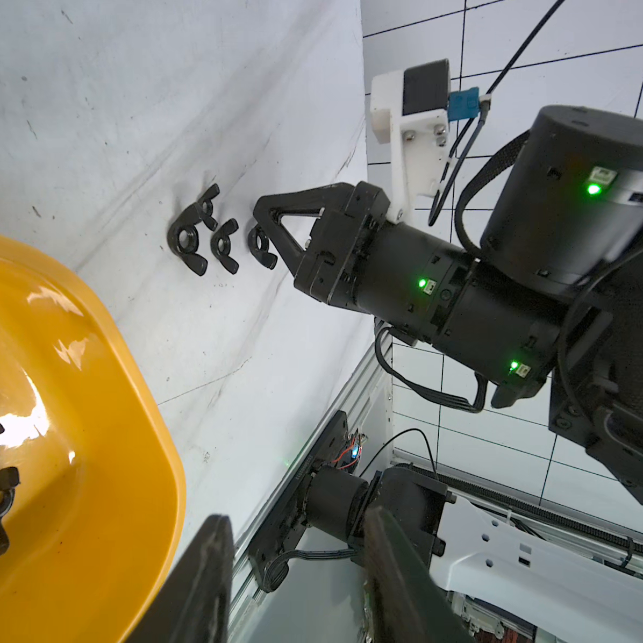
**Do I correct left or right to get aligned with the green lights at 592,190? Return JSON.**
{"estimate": "right"}

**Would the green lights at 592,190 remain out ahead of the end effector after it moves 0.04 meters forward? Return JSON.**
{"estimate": true}

